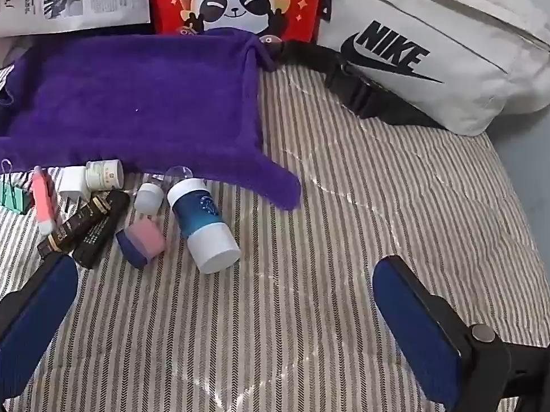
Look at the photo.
The estimated width of the small white cap at <213, 247> is 34 millimetres.
From the viewpoint of this photo, the black strap at <357, 92> is 389 millimetres away.
